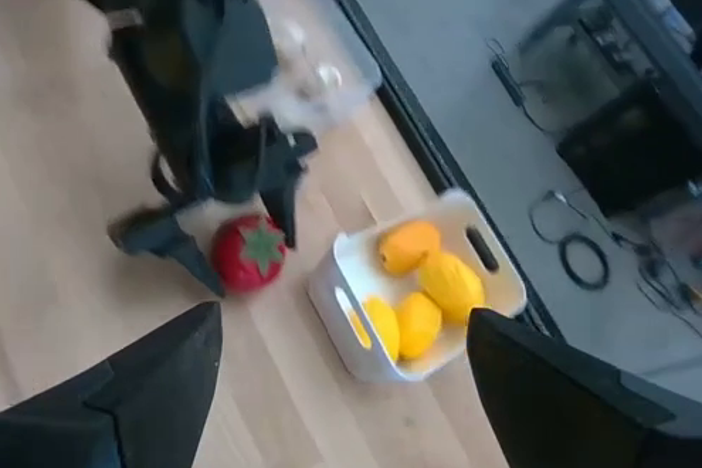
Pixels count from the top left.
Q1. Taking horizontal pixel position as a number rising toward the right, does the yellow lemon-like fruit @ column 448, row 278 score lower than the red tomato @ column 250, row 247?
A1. no

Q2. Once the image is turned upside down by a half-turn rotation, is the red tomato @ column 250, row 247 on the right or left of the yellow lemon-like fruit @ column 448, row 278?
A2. right

